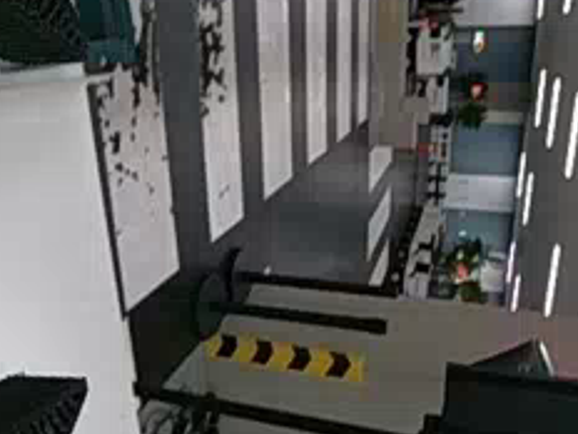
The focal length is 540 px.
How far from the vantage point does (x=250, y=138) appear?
3.06 meters

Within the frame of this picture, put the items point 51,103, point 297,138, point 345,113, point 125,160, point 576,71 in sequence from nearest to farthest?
1. point 51,103
2. point 125,160
3. point 297,138
4. point 345,113
5. point 576,71

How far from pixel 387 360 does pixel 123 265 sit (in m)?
1.32

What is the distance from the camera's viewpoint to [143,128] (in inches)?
81.15

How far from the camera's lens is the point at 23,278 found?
55.5 centimetres

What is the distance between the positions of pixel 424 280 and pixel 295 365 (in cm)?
749.0

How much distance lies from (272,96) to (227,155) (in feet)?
2.41

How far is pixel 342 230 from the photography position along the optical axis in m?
5.65

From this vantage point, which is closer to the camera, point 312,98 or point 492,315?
point 492,315

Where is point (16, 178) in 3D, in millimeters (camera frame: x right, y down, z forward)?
(-271, -38, 535)

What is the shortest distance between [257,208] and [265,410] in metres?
1.66

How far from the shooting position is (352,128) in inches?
223.13

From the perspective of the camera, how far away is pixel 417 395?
242.6cm

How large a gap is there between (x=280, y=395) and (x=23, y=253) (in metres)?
2.27

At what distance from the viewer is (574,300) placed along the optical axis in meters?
6.84

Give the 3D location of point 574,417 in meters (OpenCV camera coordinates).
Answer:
(0.813, 0.573, 1.527)

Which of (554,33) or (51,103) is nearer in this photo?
(51,103)

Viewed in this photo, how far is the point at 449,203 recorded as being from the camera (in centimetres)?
1475.3

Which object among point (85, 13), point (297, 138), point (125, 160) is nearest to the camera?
point (85, 13)

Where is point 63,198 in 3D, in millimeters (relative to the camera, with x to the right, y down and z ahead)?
(-250, -21, 599)

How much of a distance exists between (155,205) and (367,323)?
105.4 centimetres

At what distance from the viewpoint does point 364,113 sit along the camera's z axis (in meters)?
6.18

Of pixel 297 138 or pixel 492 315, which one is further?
pixel 297 138
